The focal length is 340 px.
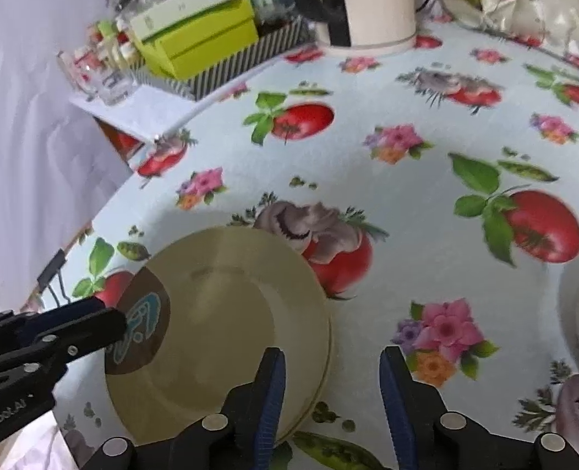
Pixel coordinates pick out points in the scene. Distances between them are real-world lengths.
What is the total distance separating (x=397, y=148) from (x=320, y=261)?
12.5cm

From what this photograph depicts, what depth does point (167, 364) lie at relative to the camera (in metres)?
0.189

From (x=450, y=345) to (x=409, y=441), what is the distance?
12.0 centimetres

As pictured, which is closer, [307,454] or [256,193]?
[307,454]

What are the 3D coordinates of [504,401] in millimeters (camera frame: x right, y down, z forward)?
(115, 89, 139)

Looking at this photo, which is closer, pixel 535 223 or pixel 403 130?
pixel 535 223

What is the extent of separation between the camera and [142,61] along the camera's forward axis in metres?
0.618

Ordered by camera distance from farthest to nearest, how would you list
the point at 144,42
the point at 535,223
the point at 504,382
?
1. the point at 144,42
2. the point at 535,223
3. the point at 504,382

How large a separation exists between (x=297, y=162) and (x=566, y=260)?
0.231m

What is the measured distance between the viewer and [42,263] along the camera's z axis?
0.958 m

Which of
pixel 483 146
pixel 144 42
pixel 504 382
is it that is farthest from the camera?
pixel 144 42

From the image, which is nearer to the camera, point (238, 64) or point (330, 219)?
point (330, 219)

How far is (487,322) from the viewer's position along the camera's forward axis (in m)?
0.169

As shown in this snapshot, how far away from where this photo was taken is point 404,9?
1.160 ft

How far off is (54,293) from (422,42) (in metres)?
0.564

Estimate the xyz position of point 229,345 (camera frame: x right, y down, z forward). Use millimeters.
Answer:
(-36, 64, 190)

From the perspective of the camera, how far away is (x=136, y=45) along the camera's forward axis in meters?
0.619

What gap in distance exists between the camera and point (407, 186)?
0.246 metres

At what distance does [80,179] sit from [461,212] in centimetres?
113.0

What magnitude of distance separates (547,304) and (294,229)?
184 mm

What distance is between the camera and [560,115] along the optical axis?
25.7 centimetres

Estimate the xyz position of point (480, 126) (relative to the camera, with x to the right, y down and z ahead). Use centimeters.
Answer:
(17.4, -10.6, 26.9)

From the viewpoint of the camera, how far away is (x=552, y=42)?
0.346m
